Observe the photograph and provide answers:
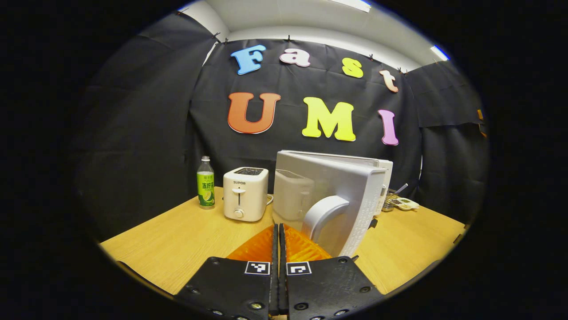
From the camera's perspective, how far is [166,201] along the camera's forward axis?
23.67 inches

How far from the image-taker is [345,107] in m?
0.810

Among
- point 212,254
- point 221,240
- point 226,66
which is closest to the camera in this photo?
point 212,254

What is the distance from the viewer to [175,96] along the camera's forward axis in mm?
583

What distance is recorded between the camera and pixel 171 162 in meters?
0.640

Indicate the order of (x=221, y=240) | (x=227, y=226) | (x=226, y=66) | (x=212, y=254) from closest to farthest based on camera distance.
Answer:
(x=212, y=254) < (x=221, y=240) < (x=227, y=226) < (x=226, y=66)

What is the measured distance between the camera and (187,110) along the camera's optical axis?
2.294ft

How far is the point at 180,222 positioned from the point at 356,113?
111.6 cm

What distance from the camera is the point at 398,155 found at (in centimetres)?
81.5

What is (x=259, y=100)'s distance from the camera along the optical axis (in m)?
0.779

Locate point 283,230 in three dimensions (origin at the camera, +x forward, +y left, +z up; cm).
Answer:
(12.6, -0.2, -7.8)

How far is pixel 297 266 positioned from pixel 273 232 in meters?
0.062

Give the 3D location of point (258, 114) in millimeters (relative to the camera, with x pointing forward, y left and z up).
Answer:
(782, 138, 321)

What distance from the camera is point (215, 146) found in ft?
2.522

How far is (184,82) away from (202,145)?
20.05 inches

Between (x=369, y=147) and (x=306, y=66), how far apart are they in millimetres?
774

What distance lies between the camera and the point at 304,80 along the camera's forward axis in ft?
2.593

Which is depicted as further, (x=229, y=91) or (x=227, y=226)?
(x=229, y=91)

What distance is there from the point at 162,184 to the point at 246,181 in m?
0.624

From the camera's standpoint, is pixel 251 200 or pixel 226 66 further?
pixel 226 66

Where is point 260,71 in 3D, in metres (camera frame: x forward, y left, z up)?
(0.768, 0.144, 0.698)

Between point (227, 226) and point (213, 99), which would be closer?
point (227, 226)

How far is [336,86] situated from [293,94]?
0.327 meters
